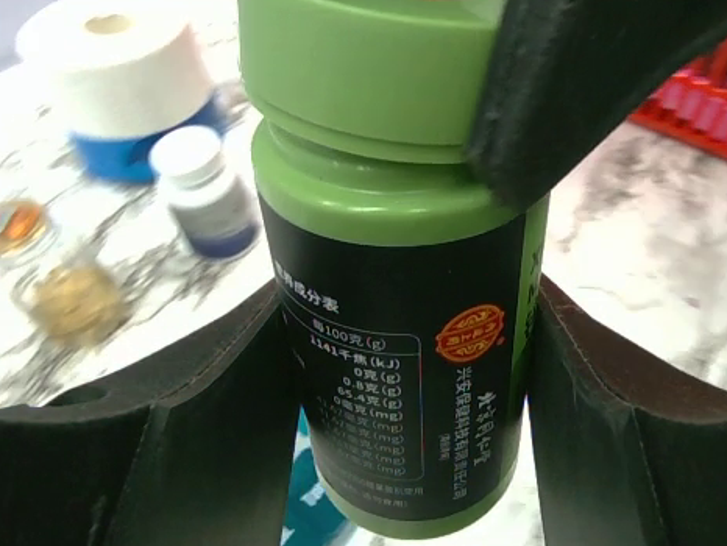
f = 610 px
Relative to the small white-capped bottle at (211, 205), the green bottle at (409, 272) in camera depth is closer.
Centring the small white-capped bottle at (211, 205) horizontally in the photo means moving it to the right.
If the robot picked up the small white-capped bottle at (211, 205), it would carry it to the green bottle at (409, 272) by moving it to the right in the frame.
